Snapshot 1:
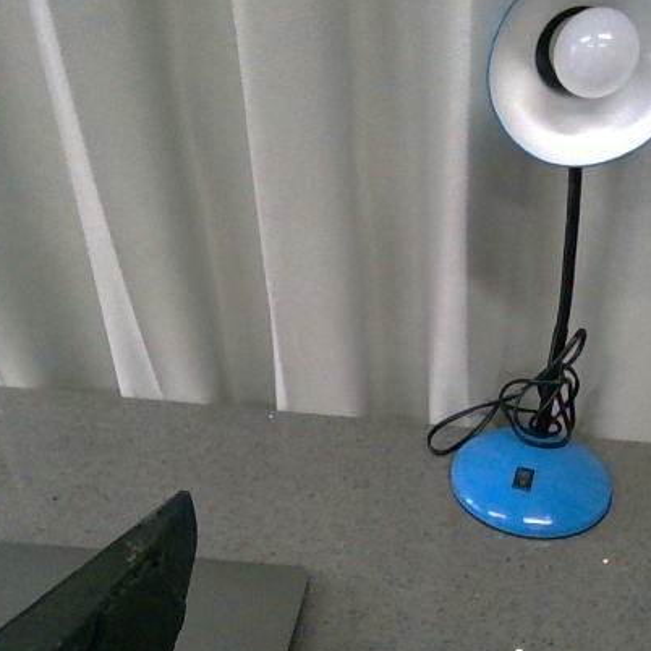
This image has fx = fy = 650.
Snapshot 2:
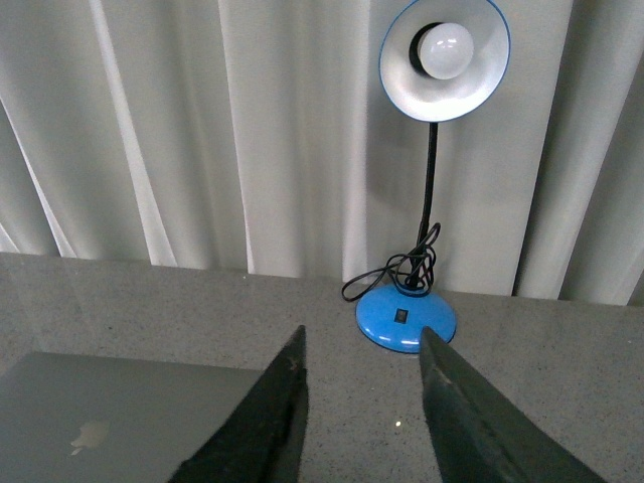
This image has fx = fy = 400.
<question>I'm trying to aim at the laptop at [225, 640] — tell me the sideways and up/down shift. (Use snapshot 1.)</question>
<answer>4.7 inches to the left, 11.8 inches down</answer>
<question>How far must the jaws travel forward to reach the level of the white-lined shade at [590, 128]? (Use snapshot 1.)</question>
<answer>13.5 inches</answer>
